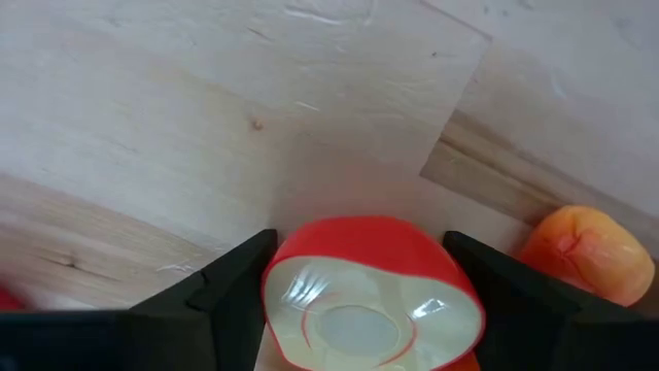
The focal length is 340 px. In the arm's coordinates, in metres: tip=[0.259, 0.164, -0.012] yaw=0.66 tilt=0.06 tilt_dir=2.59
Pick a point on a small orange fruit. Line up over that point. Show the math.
Small orange fruit: pixel (582, 248)
Spot straight below the gripper: (363, 244)
Offset right in the image: about 0.058 m
Offset up in the image: about 0.008 m
Image right, in the arm's axes = (cos(yaw), sin(yaw)) = (cos(0.66), sin(0.66)) = (0.790, 0.613)
Image up, in the arm's axes = (-sin(yaw), cos(yaw)) = (-0.613, 0.790)
Move = offset right * image right + offset up * image up = 0.058 * (0.790, 0.613) + 0.008 * (-0.613, 0.790) = (0.041, 0.042) m
Target = tip + move = (0.259, 0.164) + (0.041, 0.042) = (0.300, 0.206) m
Length of the move = sqrt(0.041^2 + 0.042^2) = 0.059 m
Lined up already (within 0.02 m)? 0.059 >= 0.02, so no
